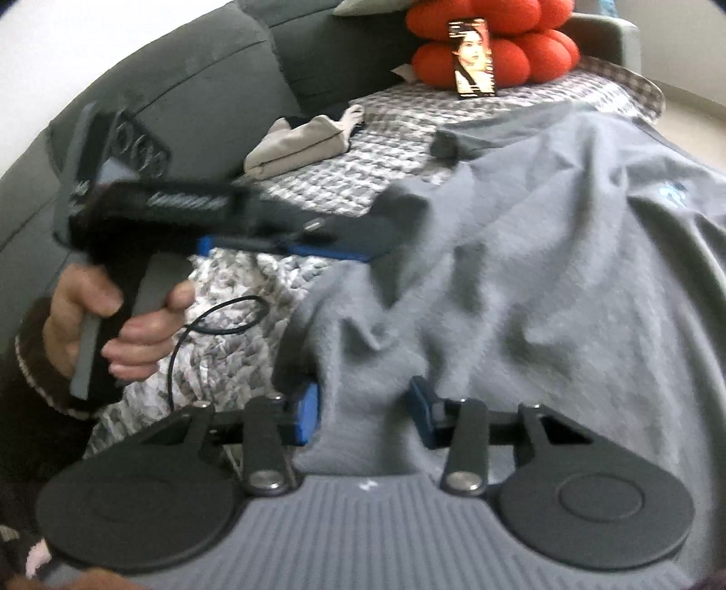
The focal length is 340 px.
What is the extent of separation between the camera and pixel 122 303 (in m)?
0.154

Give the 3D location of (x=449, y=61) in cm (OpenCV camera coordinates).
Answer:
(16.0, -46.5, 51.1)

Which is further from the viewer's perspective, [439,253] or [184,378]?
[184,378]

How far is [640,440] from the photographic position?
0.114 m

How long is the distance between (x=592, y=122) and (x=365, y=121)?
0.413 m

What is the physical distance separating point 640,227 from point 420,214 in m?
0.176

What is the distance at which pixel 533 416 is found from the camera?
7.5cm

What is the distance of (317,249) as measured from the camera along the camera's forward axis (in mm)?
154

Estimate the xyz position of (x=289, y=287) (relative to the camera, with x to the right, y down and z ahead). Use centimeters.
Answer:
(-7.3, -1.6, 32.1)

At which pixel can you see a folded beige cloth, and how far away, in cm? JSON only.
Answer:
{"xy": [300, 145], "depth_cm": 50.6}

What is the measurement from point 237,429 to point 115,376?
0.505ft

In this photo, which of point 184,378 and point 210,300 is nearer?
point 184,378

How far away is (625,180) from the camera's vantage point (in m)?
0.222

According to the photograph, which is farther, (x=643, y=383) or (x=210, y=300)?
(x=210, y=300)

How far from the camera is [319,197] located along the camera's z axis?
431 millimetres

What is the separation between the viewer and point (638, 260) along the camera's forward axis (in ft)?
0.577

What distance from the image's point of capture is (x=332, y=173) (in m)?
0.469

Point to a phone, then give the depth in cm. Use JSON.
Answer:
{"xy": [474, 57], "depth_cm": 45.2}

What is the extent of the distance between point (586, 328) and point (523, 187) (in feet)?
0.511
